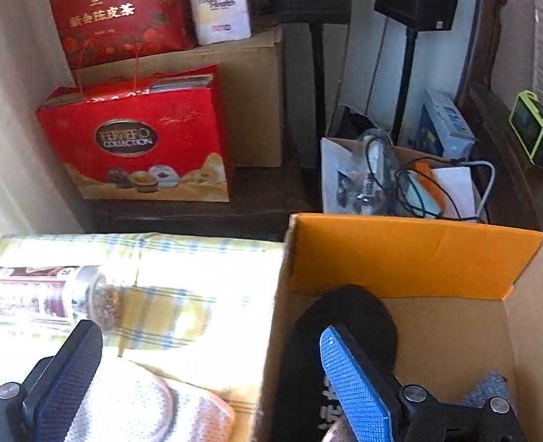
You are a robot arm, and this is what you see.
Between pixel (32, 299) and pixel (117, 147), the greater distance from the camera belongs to pixel (117, 147).
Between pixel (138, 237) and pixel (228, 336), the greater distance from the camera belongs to pixel (138, 237).
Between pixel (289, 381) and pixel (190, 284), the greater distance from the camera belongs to pixel (190, 284).
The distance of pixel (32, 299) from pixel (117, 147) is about 0.363 m.
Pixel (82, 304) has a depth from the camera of 0.217 m.
